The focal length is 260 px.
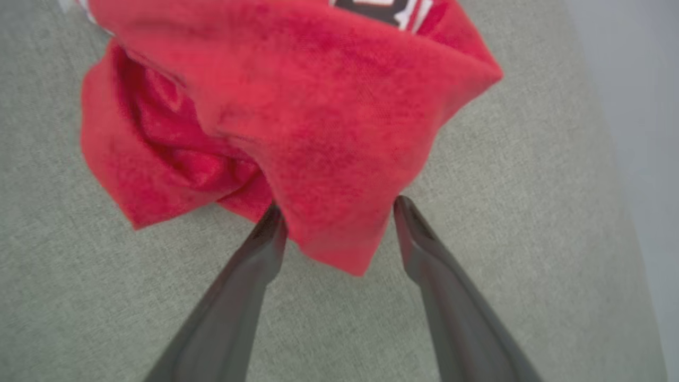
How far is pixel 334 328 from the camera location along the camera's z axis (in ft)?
0.448

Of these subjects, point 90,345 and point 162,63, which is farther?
point 90,345

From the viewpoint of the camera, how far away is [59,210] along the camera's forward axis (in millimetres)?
111

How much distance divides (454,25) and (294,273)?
121 mm

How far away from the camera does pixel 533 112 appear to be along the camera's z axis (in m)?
0.175

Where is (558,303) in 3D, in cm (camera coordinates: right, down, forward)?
(16.1, 8.4, 18.1)

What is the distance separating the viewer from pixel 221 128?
0.213 ft

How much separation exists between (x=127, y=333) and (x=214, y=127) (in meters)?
0.122

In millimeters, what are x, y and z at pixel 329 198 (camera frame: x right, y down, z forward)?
(-3, 3, 73)

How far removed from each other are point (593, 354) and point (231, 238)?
0.291 meters

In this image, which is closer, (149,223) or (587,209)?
(149,223)

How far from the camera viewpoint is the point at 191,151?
0.292ft

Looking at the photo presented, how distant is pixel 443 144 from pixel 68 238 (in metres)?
0.195

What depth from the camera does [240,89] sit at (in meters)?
0.062

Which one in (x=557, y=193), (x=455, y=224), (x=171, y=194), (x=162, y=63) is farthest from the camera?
(x=557, y=193)

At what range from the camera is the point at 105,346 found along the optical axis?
0.385 feet

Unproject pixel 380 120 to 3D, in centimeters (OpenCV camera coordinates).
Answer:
(1.1, -1.7, 6.6)

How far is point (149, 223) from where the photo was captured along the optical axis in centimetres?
9.1

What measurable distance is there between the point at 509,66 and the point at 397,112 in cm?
15.6

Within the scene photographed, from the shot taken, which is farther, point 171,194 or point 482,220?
point 482,220

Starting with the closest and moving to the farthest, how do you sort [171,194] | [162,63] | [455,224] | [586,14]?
[162,63] < [171,194] < [455,224] < [586,14]

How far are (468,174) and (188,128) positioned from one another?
0.486 feet

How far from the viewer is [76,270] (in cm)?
11.4
